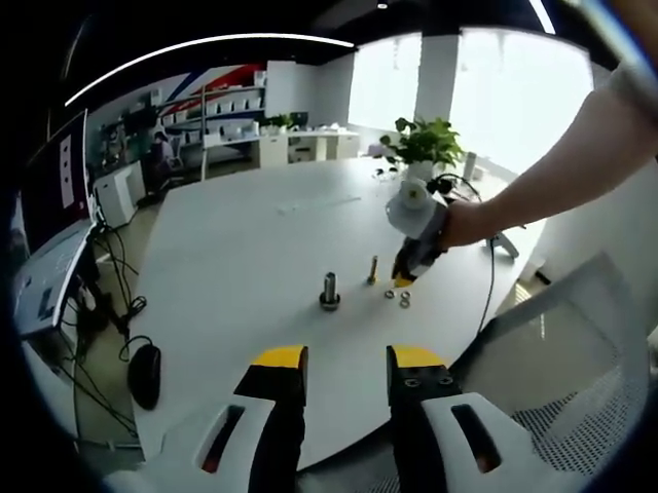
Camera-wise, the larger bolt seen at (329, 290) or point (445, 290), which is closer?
larger bolt seen at (329, 290)
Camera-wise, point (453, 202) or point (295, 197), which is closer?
point (453, 202)
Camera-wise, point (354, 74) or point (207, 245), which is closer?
point (207, 245)
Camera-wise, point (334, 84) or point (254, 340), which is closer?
point (254, 340)
